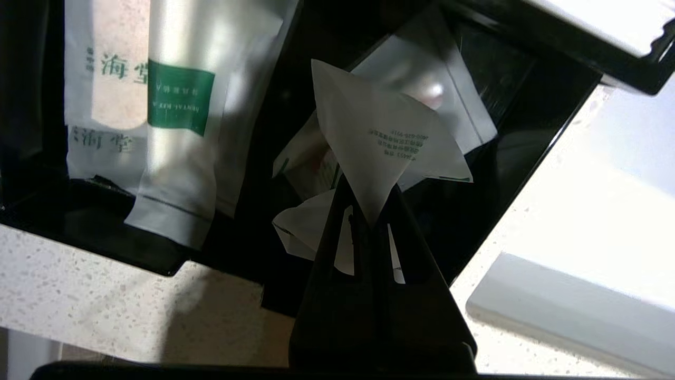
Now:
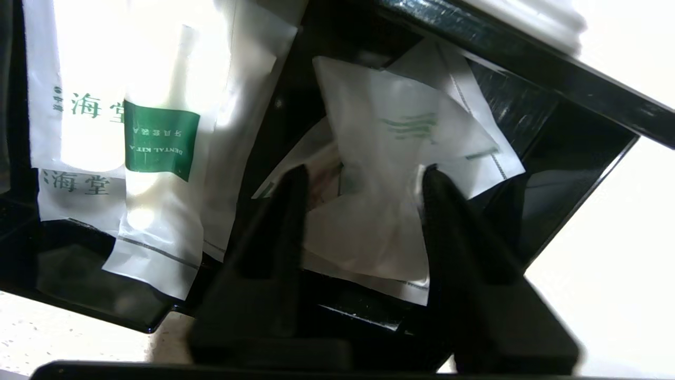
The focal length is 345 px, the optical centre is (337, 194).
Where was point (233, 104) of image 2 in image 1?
[244, 64]
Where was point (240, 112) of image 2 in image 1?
[251, 71]
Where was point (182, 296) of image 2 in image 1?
[197, 247]
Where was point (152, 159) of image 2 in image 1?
[171, 116]
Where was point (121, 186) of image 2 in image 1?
[142, 145]
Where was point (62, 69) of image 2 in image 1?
[95, 32]
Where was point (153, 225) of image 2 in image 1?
[170, 181]
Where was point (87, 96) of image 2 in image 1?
[115, 57]
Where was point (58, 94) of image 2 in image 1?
[90, 55]
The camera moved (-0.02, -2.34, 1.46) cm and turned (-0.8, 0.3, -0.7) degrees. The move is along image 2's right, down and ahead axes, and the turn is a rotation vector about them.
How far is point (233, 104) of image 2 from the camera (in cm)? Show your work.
Same point in image 1: (244, 64)
Lens distortion: small
Without the rotation = (244, 64) rotated by (0.8, -0.3, 0.7) degrees = (243, 57)
Disparity in y = 57 - 104 = -47 px
Pixels from centre = 57 - 194 = -137 px
Depth = (focal length * move down - pixels from centre * move ahead) / disparity = (345 * (-2.34) - (-137) * 1.46) / (-47) = (-807.3 - (-200.02)) / (-47) = -607.28 / (-47) = 12.9 cm
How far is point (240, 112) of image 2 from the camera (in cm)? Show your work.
Same point in image 1: (251, 71)
Lens distortion: small
Without the rotation = (251, 71) rotated by (0.8, -0.3, 0.7) degrees = (250, 64)
Disparity in y = 64 - 112 = -48 px
Pixels from centre = 64 - 194 = -130 px
Depth = (focal length * move down - pixels from centre * move ahead) / disparity = (345 * (-2.34) - (-130) * 1.46) / (-48) = (-807.3 - (-189.8)) / (-48) = -617.5 / (-48) = 12.9 cm
